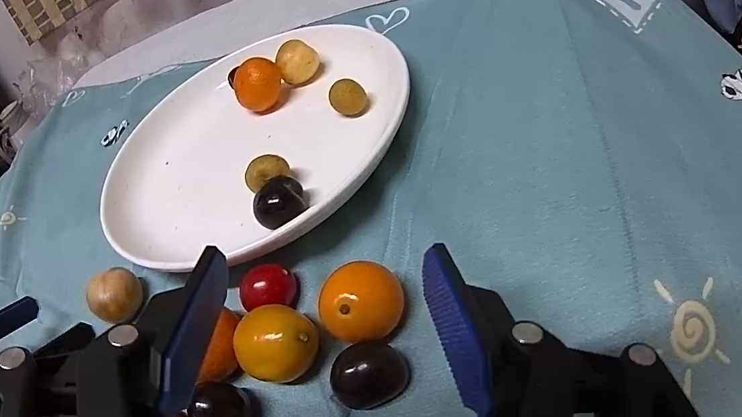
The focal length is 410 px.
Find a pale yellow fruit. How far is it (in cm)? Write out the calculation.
Pixel: (298, 62)
Edge pixels: (289, 40), (307, 83)
Size in pixels = sqrt((307 - 289)^2 + (83 - 40)^2) = 47 px
Actual size: about 4.1 cm
Distance from the camera = focal length * actual size / size in pixels = 410 * 4.1 / 47 = 35.8 cm
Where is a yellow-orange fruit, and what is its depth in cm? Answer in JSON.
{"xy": [274, 342], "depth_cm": 16.3}
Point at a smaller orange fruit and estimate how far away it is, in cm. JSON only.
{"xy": [362, 302], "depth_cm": 16.0}
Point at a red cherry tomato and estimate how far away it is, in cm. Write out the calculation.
Pixel: (268, 288)
Edge pixels: (239, 289), (298, 282)
Size in pixels = sqrt((298 - 239)^2 + (289 - 282)^2) = 59 px
Actual size: about 3.1 cm
Distance from the camera = focal length * actual size / size in pixels = 410 * 3.1 / 59 = 21.5 cm
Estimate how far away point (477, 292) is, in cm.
9.2
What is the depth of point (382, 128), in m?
0.262
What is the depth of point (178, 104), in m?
0.387
